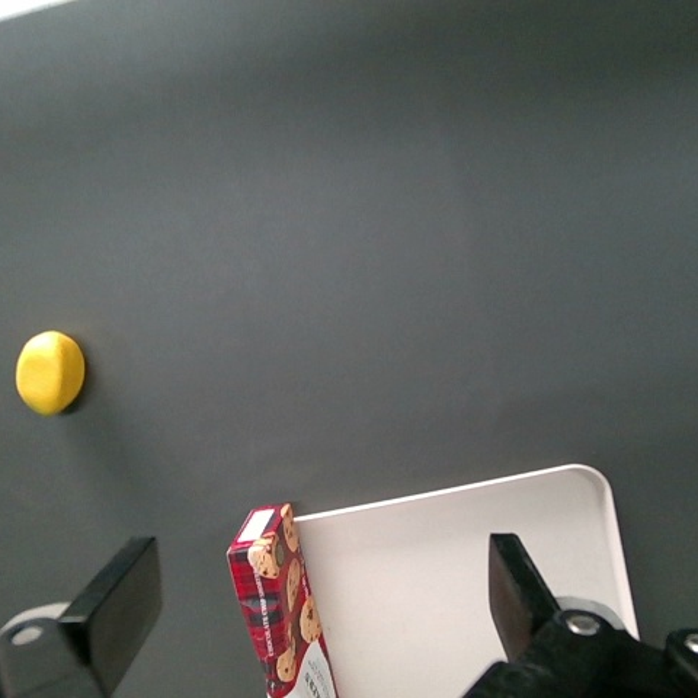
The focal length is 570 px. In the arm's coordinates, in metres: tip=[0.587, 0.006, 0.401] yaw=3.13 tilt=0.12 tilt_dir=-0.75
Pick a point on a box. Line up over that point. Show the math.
Box: at (275, 602)
Going straight down, the gripper lands at: (382, 375)
Offset right in the picture ~ -0.093 m
Offset up in the picture ~ -0.193 m
Picture right, in the arm's axes = (cos(yaw), sin(yaw)) = (cos(3.13), sin(3.13)) = (-1.000, 0.012)
Picture up, in the arm's axes = (-sin(yaw), cos(yaw)) = (-0.012, -1.000)
Move = offset right * picture right + offset up * picture up = -0.093 * (-1.000, 0.012) + (-0.193) * (-0.012, -1.000) = (0.095, 0.192) m
New position = tip + move = (0.587, 0.006) + (0.095, 0.192) = (0.682, 0.198) m
Length of the move = sqrt(0.095**2 + 0.192**2) = 0.214 m
Lined up before moving (within 0.02 m)? 0.214 >= 0.02, so no
